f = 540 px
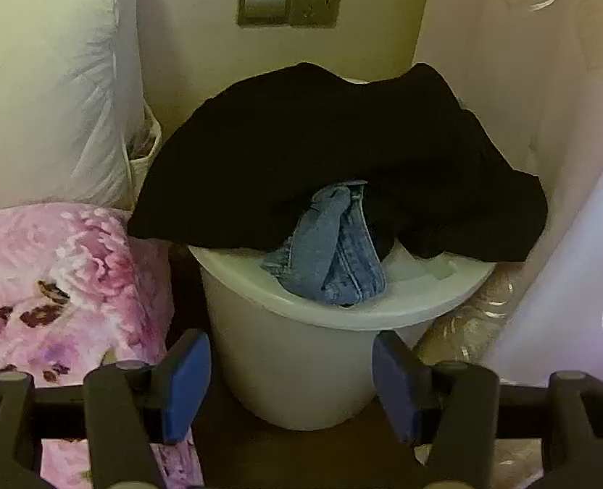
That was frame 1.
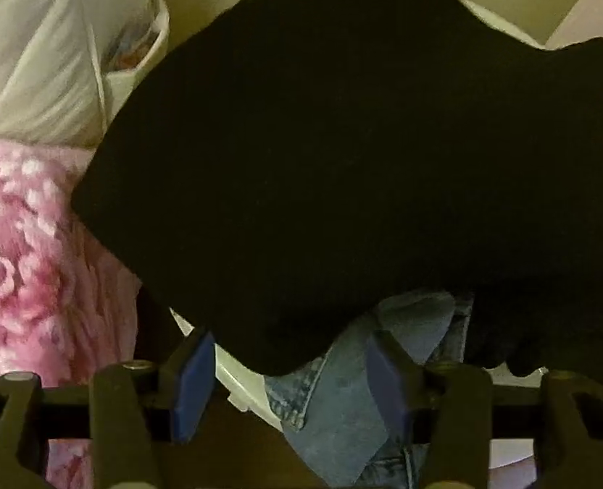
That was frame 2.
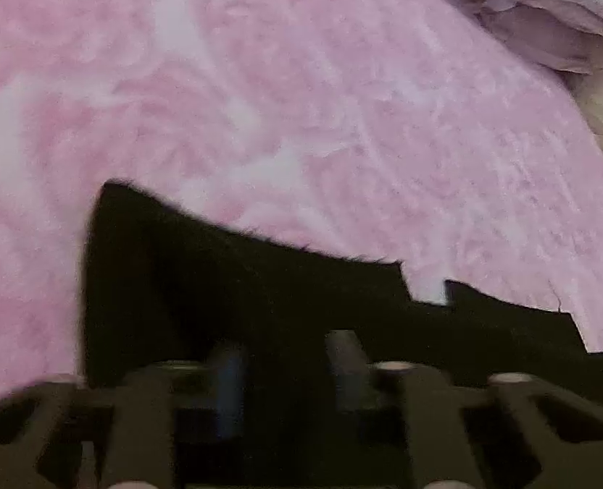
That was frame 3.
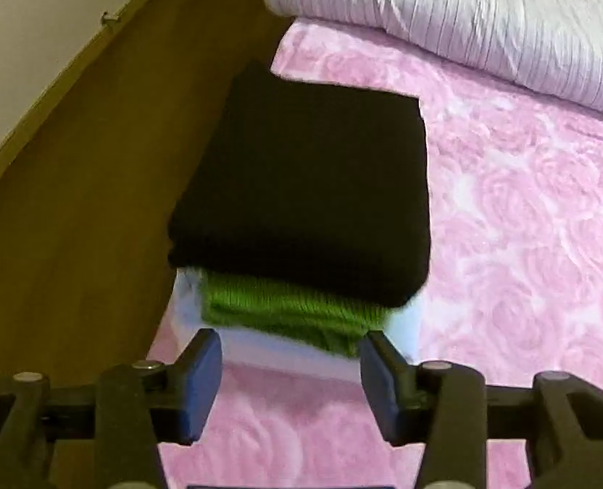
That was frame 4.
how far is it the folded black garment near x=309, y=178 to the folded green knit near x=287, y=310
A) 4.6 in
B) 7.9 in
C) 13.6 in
A) 4.6 in
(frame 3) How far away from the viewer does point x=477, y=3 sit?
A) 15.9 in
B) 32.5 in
B) 32.5 in
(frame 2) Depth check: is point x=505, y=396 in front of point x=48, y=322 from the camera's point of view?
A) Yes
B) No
A) Yes
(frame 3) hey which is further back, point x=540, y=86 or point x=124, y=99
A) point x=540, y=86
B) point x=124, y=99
A) point x=540, y=86
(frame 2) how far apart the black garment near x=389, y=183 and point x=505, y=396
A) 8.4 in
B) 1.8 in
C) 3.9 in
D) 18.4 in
A) 8.4 in
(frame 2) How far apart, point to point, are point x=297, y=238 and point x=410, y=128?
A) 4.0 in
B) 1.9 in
A) 4.0 in
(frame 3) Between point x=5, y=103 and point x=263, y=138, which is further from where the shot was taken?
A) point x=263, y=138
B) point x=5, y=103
A) point x=263, y=138
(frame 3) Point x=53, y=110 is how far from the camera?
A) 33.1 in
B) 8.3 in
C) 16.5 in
B) 8.3 in
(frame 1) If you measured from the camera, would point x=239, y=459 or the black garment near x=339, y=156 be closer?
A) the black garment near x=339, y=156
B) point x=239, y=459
A) the black garment near x=339, y=156
